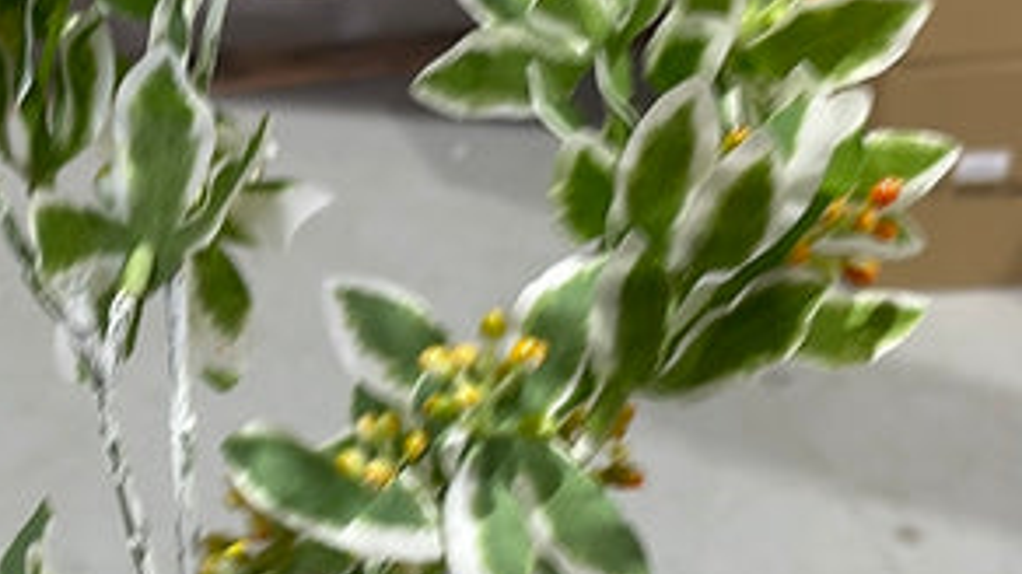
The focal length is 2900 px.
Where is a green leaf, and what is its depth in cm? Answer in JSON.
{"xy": [330, 498], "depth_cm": 60.7}
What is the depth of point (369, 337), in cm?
64.3
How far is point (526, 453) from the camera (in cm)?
60.3
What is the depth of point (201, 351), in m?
0.684
